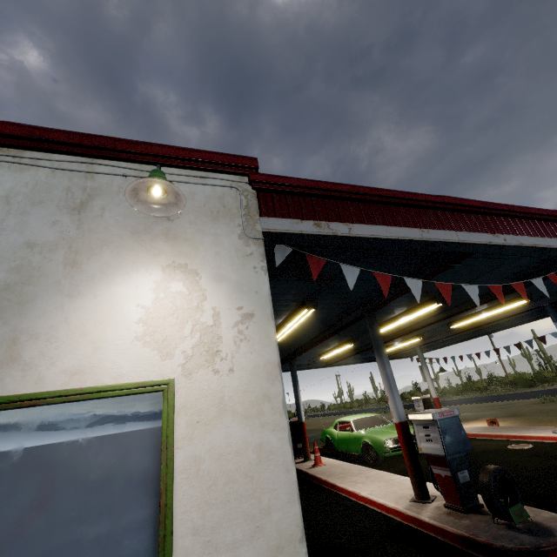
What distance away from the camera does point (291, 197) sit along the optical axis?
3.50m

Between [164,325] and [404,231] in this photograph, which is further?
[404,231]

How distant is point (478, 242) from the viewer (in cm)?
419

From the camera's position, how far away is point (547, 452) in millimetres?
7930

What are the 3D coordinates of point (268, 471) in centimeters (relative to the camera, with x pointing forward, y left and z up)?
(211, 8, -146)

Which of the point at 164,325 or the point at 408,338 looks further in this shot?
the point at 408,338

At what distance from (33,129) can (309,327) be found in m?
7.38

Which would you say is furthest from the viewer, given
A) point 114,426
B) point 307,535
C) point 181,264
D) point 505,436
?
point 505,436

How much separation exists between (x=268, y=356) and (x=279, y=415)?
487 millimetres

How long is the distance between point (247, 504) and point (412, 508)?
4.91 meters

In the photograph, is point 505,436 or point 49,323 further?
point 505,436

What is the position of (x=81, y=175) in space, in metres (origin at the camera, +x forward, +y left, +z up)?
(2.75, 1.95, 1.02)

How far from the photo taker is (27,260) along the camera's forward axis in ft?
7.44

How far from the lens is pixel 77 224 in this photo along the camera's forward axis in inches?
99.4

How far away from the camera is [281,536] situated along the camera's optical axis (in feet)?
6.42

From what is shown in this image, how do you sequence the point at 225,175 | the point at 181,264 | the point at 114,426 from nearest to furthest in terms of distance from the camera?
the point at 114,426
the point at 181,264
the point at 225,175

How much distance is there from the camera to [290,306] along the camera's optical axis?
21.4ft

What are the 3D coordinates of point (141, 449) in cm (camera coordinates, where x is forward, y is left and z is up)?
(199, 98, -122)

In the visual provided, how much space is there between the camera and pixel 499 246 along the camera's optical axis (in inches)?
173

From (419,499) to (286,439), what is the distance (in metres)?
5.08

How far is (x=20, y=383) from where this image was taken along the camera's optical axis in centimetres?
191

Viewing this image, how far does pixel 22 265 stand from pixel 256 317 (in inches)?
76.7

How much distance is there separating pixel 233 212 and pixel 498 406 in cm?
2387
